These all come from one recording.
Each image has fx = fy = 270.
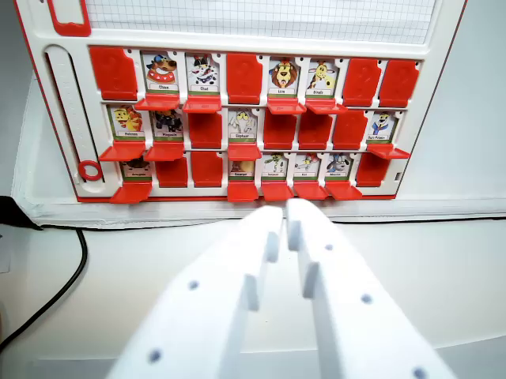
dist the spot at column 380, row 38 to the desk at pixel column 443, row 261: 23.6cm.
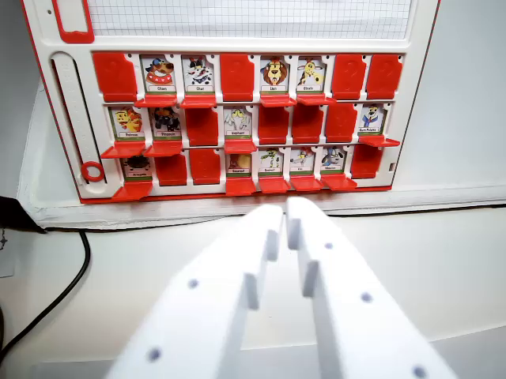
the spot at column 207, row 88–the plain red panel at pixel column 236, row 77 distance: 2.8cm.
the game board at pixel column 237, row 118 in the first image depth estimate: 23.5cm.
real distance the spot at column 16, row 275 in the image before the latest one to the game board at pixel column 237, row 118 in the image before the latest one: 24.8cm.
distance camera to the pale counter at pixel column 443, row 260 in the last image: 28.7cm.
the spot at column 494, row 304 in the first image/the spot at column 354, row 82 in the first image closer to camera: The spot at column 354, row 82 in the first image.
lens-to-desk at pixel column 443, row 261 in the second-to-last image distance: 29.2cm.
